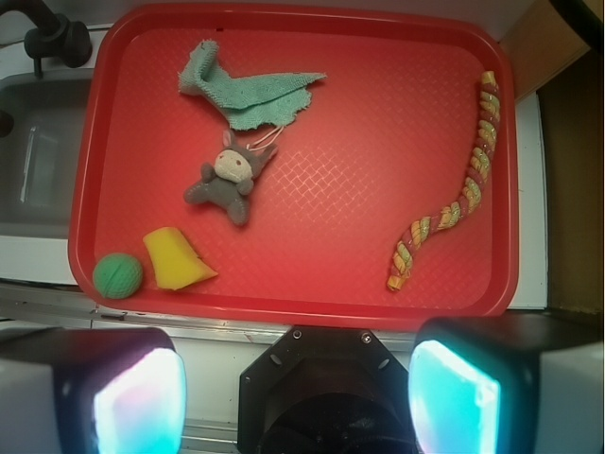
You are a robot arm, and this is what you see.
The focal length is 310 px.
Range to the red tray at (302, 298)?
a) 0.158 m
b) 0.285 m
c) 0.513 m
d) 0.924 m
b
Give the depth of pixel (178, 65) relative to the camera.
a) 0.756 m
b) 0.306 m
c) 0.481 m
b
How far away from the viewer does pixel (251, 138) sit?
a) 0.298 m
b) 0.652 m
a
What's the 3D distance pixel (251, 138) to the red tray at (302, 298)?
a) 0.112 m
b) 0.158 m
b
